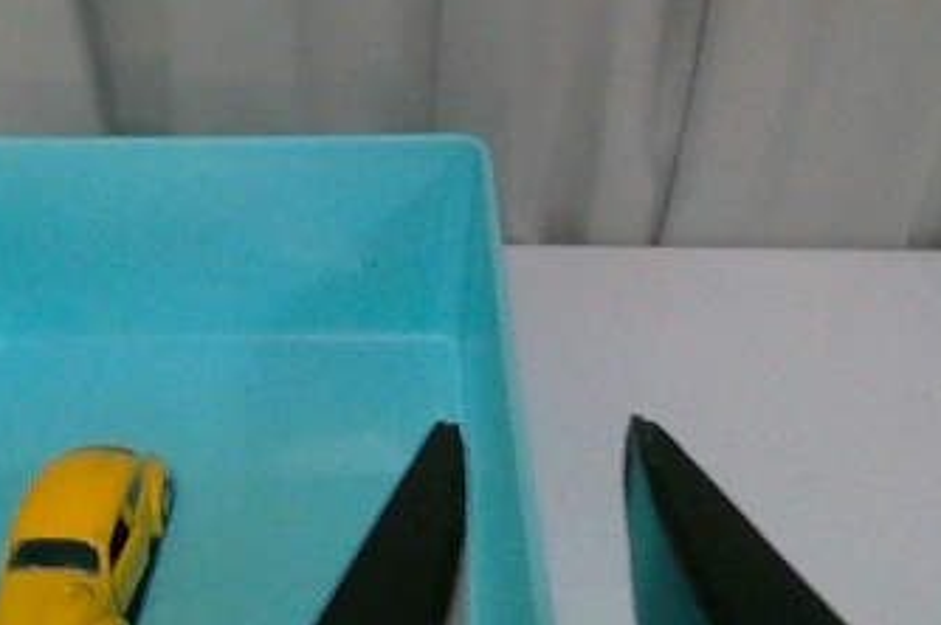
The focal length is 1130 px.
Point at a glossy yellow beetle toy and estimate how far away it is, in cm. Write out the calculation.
Pixel: (74, 578)
Endpoints: (7, 564), (135, 599)
Apparent size = sqrt((135 - 7)^2 + (599 - 564)^2) = 133 px
True size ≈ 4.3 cm
Depth = focal length * true size / apparent size = 1130 * 4.3 / 133 = 36.5 cm
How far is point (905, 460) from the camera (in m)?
0.472
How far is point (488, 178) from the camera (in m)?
0.433
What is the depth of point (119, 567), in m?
0.375
